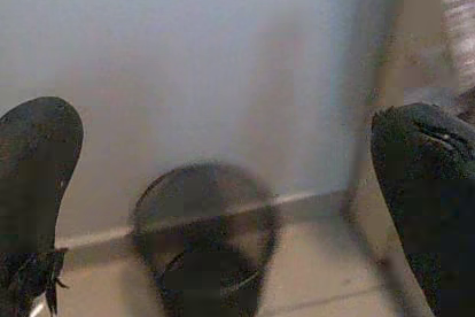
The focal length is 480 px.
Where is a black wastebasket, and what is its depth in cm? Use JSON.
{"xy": [207, 242], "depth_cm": 94.9}
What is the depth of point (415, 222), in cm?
8.3
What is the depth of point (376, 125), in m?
0.101
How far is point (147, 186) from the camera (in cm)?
86.9
